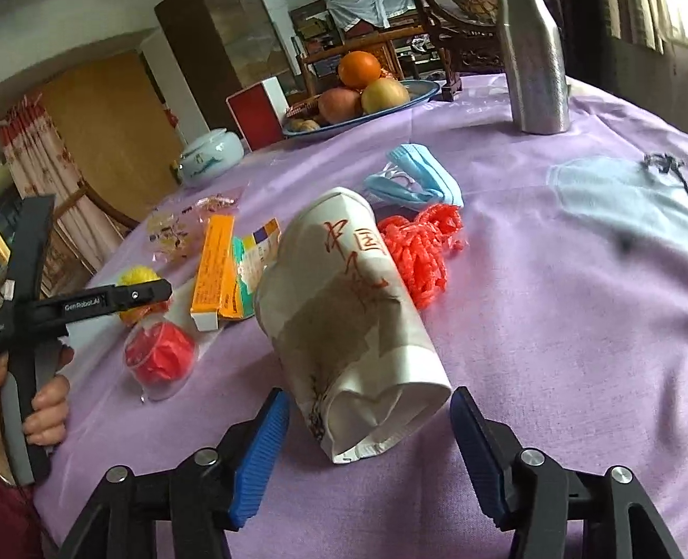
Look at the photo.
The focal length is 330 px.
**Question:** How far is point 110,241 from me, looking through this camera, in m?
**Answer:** 1.574 metres

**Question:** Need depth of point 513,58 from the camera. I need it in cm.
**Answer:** 25.8 centimetres

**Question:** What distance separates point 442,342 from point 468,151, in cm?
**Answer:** 23.4 centimetres

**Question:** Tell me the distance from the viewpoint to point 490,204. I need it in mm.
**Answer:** 213 millimetres

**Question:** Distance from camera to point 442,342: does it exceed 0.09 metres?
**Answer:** Yes

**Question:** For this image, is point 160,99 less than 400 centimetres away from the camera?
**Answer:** Yes

